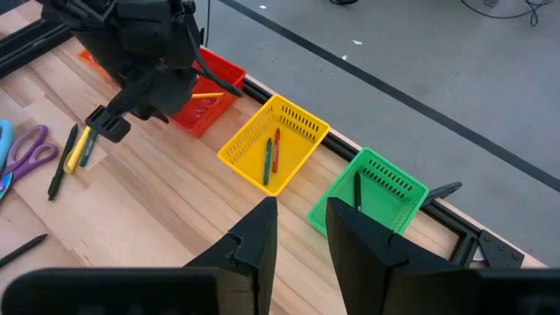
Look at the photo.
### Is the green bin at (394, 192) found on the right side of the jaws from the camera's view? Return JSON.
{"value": true}

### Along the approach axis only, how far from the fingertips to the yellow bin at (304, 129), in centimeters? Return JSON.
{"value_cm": 38.9}

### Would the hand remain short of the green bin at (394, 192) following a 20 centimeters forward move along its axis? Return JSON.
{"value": true}

